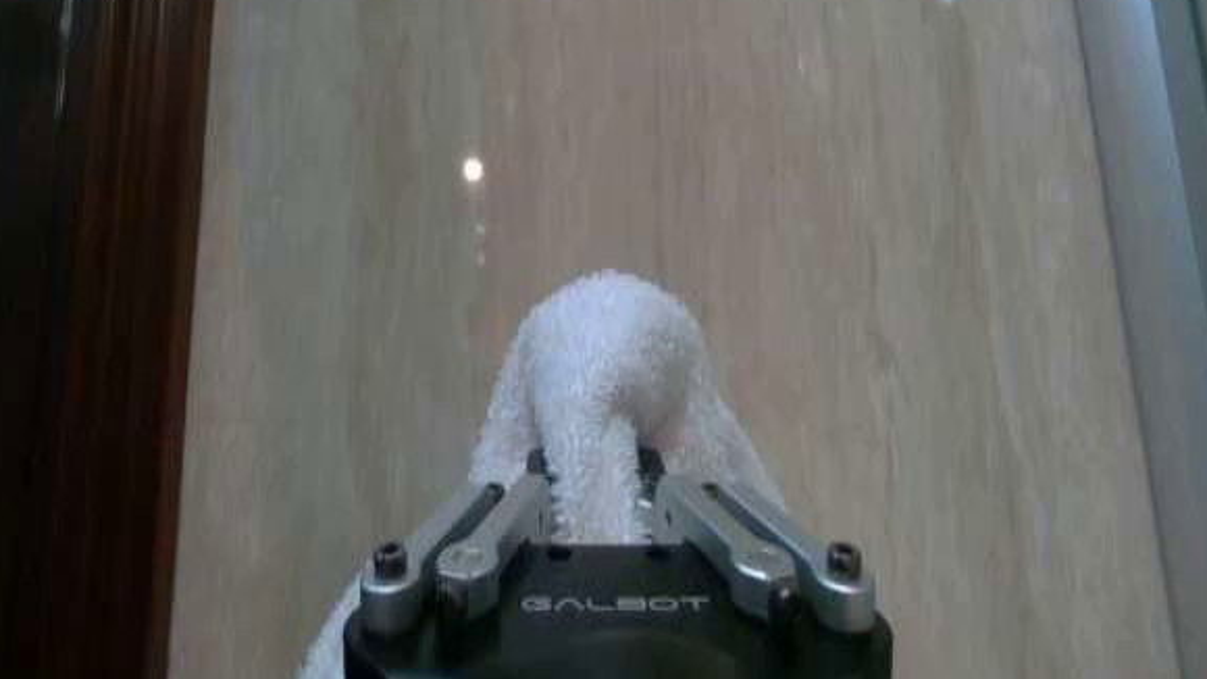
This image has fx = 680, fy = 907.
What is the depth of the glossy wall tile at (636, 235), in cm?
40.8
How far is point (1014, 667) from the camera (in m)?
0.363
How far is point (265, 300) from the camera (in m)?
0.383
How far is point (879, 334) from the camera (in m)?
0.394
